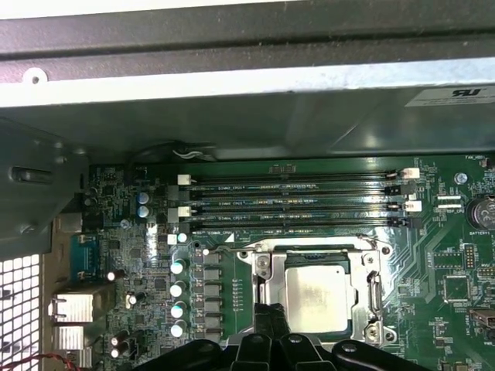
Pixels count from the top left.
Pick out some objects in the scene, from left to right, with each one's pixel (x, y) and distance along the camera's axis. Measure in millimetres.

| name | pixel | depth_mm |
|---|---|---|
| silver cylindrical capacitor | [88, 202] | 211 |
| silver cylindrical capacitor | [114, 275] | 199 |
| silver cylindrical capacitor | [122, 335] | 202 |
| silver cylindrical capacitor | [123, 347] | 198 |
| silver cylindrical capacitor | [134, 298] | 198 |
| silver cylindrical capacitor | [142, 212] | 205 |
| silver cylindrical capacitor | [143, 198] | 205 |
| green motherboard | [175, 235] | 208 |
| silver cylindrical capacitor | [176, 290] | 200 |
| silver cylindrical capacitor | [178, 329] | 198 |
| silver cylindrical capacitor | [178, 310] | 199 |
| silver cylindrical capacitor | [179, 265] | 201 |
| black RAM slot | [205, 211] | 207 |
| black RAM slot | [249, 187] | 209 |
| black RAM slot | [287, 195] | 207 |
| metal CPU socket bracket | [326, 285] | 195 |
| black RAM slot | [369, 175] | 204 |
| black RAM slot | [390, 222] | 201 |

